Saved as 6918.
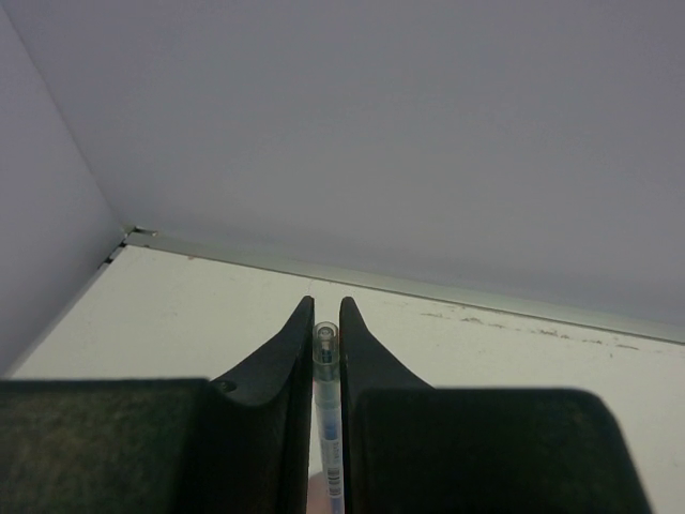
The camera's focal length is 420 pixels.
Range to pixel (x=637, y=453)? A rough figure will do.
329 mm
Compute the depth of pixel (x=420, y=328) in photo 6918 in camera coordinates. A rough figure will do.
421 mm
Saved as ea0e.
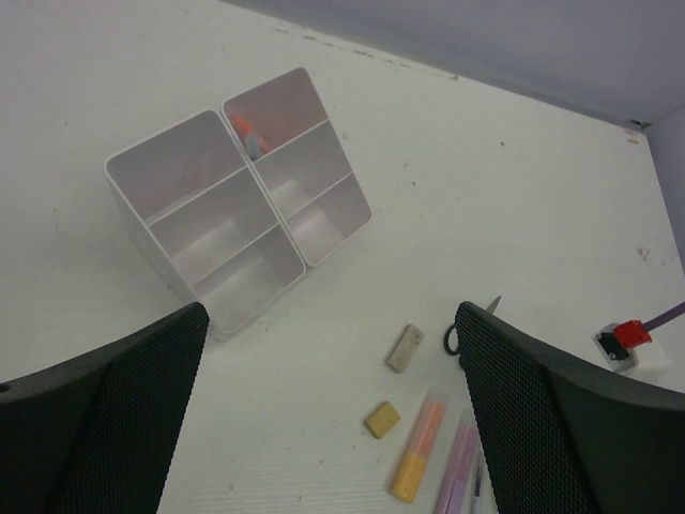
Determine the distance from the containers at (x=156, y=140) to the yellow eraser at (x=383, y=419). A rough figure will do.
331 mm
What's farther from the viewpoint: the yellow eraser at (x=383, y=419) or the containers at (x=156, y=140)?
The yellow eraser
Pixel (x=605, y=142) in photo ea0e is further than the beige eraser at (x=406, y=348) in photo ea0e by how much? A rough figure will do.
278 mm
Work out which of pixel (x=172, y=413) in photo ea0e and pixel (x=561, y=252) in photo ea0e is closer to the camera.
Pixel (x=172, y=413) in photo ea0e
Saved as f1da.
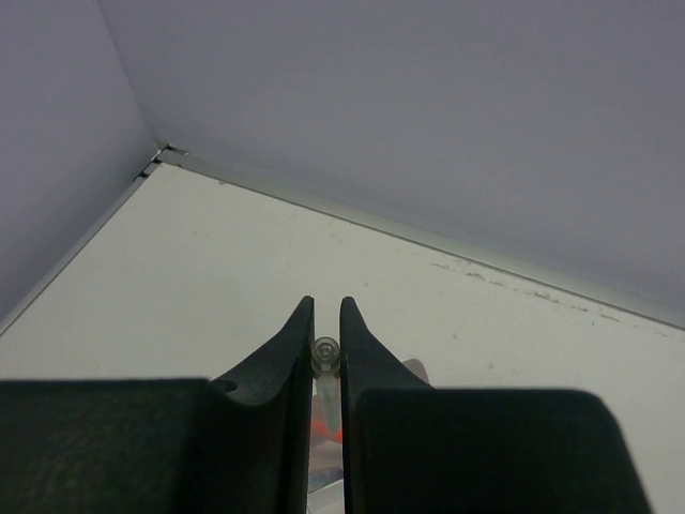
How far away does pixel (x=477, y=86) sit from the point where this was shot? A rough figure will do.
348 mm
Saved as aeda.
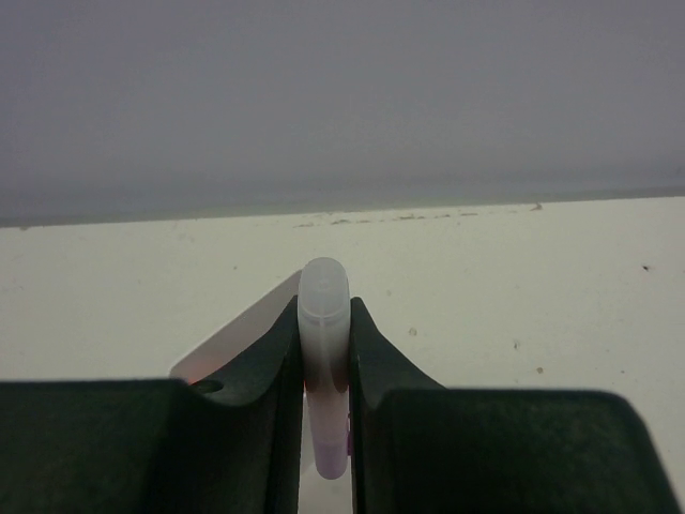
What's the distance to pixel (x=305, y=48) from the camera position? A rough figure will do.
365 mm
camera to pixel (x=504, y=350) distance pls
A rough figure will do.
356 mm
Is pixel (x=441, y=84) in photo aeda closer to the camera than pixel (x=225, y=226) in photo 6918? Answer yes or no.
Yes
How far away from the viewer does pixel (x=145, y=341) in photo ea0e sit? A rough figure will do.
108 mm
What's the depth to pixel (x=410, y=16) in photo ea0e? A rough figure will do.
581 mm
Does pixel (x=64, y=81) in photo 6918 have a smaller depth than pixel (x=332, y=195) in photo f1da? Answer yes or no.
Yes
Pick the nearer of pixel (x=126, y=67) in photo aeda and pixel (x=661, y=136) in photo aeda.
Pixel (x=126, y=67) in photo aeda
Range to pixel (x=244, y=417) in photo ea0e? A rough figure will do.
391 mm
